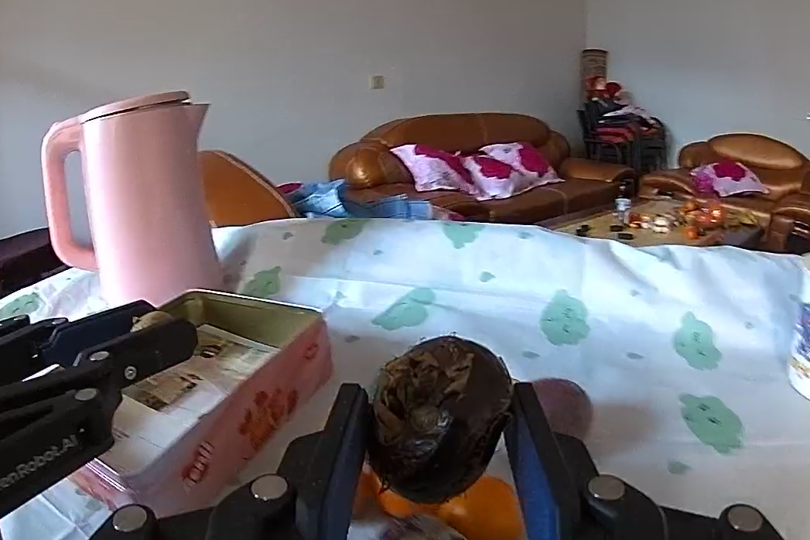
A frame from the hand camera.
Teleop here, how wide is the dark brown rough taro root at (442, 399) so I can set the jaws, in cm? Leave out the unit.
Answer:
3.1
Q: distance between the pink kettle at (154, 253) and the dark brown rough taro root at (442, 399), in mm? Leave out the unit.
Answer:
418
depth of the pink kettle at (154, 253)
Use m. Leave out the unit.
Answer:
0.411
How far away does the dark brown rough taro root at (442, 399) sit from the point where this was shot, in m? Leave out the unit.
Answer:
0.102
